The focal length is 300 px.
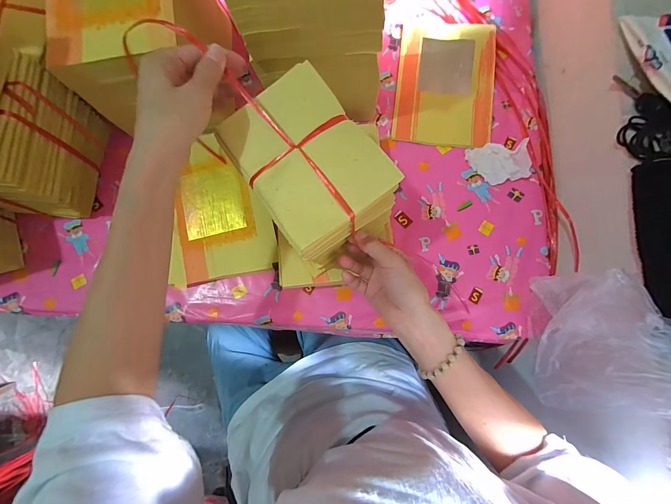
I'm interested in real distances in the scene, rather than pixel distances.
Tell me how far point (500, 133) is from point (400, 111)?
0.554 feet

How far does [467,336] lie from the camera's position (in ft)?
1.45

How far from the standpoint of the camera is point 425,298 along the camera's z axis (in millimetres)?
321

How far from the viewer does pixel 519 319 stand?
44.2 cm

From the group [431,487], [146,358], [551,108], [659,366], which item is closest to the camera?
[431,487]

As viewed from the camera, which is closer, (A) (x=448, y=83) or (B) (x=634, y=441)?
(B) (x=634, y=441)

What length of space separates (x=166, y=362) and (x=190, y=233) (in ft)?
3.02

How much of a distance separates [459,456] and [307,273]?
0.26m

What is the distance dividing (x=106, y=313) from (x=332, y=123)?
0.25m

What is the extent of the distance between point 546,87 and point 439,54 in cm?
18.8

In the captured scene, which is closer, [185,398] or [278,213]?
[278,213]

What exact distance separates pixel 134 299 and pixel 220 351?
1.538 feet

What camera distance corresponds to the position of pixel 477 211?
0.48m

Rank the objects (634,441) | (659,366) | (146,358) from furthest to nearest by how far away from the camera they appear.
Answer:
(634,441), (659,366), (146,358)

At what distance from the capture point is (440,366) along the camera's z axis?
1.070ft

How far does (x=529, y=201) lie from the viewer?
472 mm

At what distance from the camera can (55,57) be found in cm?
35.0

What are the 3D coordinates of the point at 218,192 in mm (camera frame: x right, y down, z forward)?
(-182, -92, 468)

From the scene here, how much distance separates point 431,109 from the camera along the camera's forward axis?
505 millimetres

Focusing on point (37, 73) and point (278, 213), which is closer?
point (278, 213)

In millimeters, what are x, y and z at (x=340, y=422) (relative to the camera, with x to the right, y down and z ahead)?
(8, 256, 457)

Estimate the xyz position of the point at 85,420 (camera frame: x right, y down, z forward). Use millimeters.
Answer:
(-180, 121, 219)

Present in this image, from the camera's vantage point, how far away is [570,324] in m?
0.37
